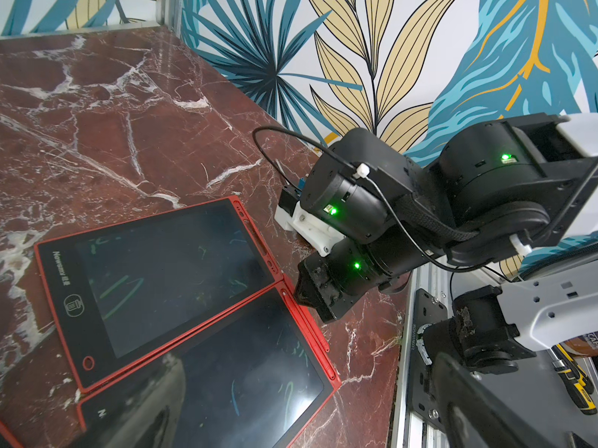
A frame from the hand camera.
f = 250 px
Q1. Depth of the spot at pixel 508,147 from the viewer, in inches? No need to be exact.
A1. Approx. 6 inches.

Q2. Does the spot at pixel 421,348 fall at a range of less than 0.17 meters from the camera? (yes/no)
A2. No.

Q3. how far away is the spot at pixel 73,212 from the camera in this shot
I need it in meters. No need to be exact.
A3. Approx. 0.29 meters.

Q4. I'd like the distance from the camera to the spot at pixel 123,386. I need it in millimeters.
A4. Approx. 230 millimeters.

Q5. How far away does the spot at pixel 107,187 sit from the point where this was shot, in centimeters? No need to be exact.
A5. Approx. 32 centimeters.

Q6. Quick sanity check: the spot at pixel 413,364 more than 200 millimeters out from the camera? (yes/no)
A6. Yes.

